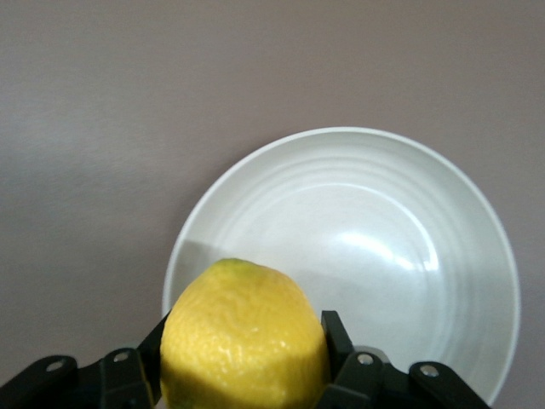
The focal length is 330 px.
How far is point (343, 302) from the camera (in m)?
0.196
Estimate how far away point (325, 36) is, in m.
0.207
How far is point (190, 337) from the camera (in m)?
0.111
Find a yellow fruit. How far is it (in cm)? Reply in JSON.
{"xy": [243, 342], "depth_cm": 10.5}
